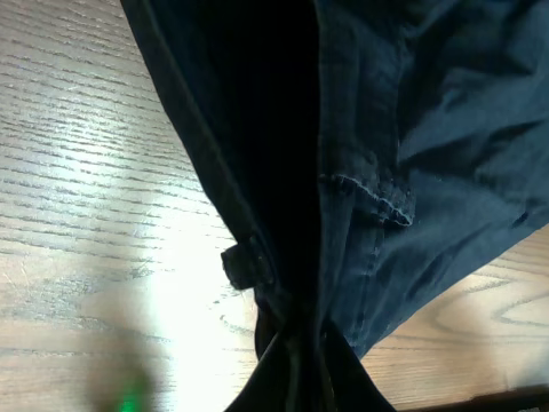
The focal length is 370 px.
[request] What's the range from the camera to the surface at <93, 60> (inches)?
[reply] 6.7 inches.
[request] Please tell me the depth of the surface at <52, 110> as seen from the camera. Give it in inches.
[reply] 6.9 inches.
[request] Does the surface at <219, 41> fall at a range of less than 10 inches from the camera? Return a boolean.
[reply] True
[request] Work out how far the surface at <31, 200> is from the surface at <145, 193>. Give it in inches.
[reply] 2.1 inches.
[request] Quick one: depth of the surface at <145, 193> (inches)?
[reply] 8.2 inches.
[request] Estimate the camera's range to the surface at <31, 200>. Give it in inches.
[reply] 7.7 inches.
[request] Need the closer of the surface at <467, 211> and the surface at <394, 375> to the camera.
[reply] The surface at <467, 211>.
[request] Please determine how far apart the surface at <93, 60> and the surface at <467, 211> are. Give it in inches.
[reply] 9.8 inches.
